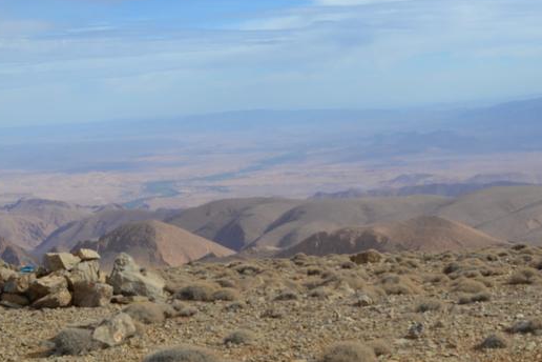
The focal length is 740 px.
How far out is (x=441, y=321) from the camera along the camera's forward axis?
52.2 ft

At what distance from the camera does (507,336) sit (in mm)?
13669

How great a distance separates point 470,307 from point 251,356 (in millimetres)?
5912

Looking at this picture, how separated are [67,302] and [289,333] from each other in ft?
25.5

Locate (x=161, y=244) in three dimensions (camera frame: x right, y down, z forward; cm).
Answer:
(-1087, 631, 7852)

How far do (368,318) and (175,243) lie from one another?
213ft

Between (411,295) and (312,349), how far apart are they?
265 inches

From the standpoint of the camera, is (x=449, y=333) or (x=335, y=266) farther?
(x=335, y=266)

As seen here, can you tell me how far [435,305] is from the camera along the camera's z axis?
17797 mm

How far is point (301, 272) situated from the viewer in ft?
90.9

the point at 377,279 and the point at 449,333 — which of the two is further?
the point at 377,279

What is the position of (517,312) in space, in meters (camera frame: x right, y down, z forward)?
(5.45, 2.88, 16.11)

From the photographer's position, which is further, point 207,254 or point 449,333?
point 207,254

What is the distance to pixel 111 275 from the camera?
73.2 ft

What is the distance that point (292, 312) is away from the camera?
1854 centimetres

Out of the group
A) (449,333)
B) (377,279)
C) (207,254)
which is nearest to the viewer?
(449,333)

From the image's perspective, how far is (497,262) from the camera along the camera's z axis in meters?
26.5

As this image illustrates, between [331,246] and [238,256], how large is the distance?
945cm

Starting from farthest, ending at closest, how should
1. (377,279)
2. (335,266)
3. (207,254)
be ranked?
(207,254) > (335,266) > (377,279)

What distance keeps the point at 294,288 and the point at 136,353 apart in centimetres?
803

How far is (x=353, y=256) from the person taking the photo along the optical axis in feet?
102

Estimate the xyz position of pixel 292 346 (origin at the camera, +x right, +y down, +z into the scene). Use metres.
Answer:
(0.48, 3.14, 14.62)

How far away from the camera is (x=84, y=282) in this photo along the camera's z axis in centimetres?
2159
